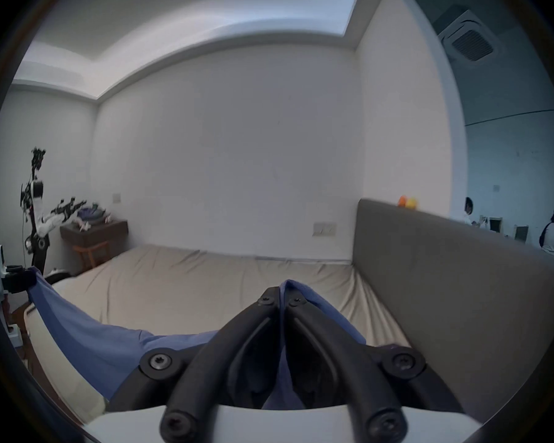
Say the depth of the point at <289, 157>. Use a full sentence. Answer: From where the picture was taken, the point at <289, 157> is about 122.0 cm away.
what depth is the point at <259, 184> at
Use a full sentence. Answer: The estimated depth of the point at <259, 184> from the camera is 127.6 cm.
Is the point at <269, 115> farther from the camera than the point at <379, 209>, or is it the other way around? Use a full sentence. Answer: Looking at the point at <269, 115> and the point at <379, 209>, the one further back is the point at <269, 115>.
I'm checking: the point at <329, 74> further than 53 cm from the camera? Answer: yes
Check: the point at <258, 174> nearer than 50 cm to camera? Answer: no
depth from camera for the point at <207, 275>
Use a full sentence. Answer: The point at <207, 275> lies at roughly 110.6 cm from the camera.
